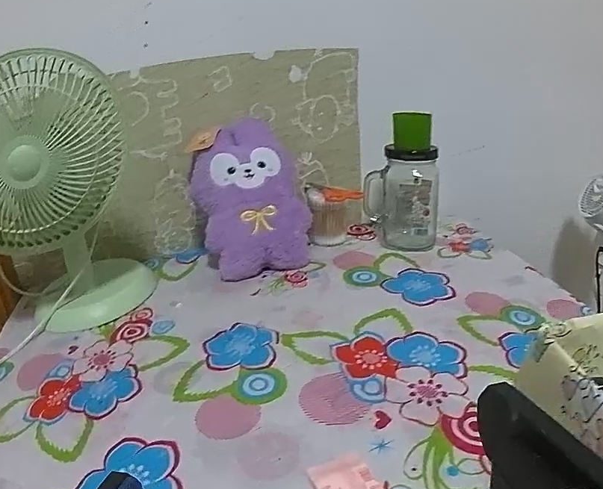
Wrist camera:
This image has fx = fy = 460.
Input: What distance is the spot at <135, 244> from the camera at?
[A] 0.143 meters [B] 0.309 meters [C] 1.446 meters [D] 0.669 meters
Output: [D]
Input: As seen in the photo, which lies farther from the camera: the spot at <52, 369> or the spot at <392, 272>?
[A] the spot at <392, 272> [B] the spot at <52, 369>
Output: [A]
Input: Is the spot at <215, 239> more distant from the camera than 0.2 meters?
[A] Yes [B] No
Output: [A]
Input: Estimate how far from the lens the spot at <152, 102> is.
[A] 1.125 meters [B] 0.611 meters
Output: [B]
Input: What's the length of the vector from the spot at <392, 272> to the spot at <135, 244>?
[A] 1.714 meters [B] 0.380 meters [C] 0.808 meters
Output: [B]
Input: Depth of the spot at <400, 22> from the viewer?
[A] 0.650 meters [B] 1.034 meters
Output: [A]
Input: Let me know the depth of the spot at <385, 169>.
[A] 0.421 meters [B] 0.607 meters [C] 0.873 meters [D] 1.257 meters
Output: [B]
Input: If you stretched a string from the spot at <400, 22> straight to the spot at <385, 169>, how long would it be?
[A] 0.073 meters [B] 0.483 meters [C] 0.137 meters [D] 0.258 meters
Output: [D]
